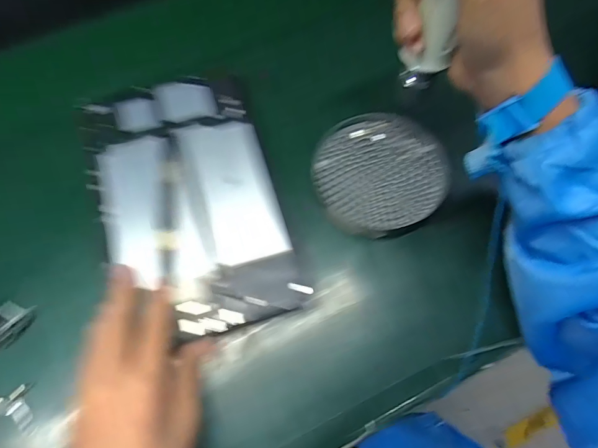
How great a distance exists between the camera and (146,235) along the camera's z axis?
319mm

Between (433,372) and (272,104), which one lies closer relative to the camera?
(433,372)

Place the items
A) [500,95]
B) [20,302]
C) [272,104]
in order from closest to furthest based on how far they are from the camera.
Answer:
1. [500,95]
2. [20,302]
3. [272,104]

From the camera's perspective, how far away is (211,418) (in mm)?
289

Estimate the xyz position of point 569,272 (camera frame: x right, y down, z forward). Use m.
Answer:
(0.178, 0.033, 0.263)

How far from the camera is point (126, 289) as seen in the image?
29.3 centimetres

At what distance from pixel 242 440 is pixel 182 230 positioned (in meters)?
0.173

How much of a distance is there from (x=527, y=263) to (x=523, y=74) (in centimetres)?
13.3

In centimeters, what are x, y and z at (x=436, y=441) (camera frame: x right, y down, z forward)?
(15.4, 24.5, 43.6)

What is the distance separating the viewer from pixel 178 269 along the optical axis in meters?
0.309

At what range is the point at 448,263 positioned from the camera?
35.2cm

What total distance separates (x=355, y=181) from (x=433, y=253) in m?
0.098

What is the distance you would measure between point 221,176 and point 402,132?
0.577ft

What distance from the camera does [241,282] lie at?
305mm

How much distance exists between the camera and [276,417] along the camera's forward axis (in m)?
0.300

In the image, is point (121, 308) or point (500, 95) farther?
point (121, 308)

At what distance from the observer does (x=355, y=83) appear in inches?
19.07

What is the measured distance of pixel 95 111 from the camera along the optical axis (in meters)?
0.362

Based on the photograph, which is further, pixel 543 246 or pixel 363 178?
pixel 363 178

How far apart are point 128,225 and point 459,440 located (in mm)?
420

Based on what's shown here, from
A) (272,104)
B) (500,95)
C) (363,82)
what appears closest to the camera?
(500,95)

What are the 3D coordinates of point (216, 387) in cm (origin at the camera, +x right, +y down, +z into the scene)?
(-6.4, 12.7, 29.6)

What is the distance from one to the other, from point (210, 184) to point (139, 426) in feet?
0.630
